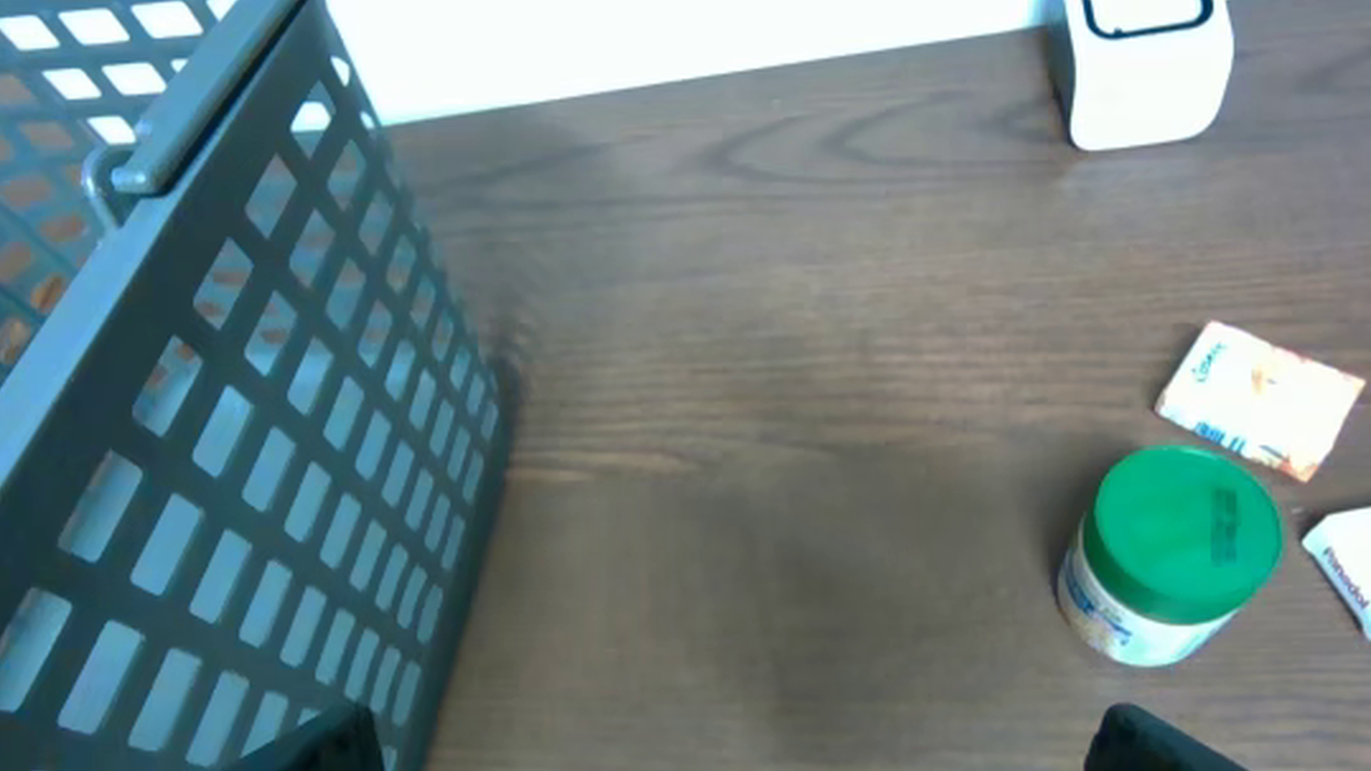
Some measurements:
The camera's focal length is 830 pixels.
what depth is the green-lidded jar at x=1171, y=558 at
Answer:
305 mm
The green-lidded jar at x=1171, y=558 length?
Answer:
96 mm
